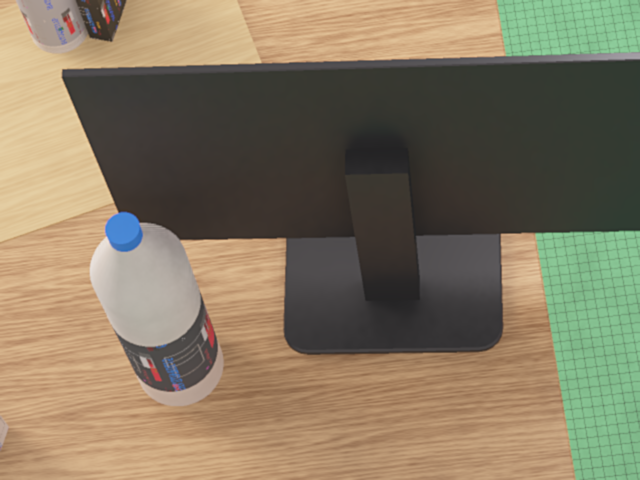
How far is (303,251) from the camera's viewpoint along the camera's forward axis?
1833mm

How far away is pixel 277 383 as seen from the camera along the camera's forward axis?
5.849ft

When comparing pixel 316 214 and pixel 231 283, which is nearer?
pixel 316 214

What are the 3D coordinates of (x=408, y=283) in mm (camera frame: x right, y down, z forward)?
(87, 43, 1763)

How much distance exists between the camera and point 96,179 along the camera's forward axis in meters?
1.90

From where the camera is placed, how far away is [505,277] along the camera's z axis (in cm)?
181.1

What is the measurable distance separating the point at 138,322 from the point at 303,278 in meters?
0.27

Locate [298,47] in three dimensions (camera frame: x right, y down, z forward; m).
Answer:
(-0.023, -0.210, 1.953)

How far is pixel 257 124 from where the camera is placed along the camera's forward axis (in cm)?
153.8

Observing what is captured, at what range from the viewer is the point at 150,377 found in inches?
67.72

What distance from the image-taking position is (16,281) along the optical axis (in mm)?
1859

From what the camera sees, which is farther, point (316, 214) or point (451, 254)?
point (451, 254)

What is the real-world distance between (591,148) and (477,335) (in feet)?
0.94

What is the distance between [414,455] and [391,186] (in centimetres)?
30.2

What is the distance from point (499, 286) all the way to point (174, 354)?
34.6 centimetres

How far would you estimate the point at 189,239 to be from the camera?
5.724 feet
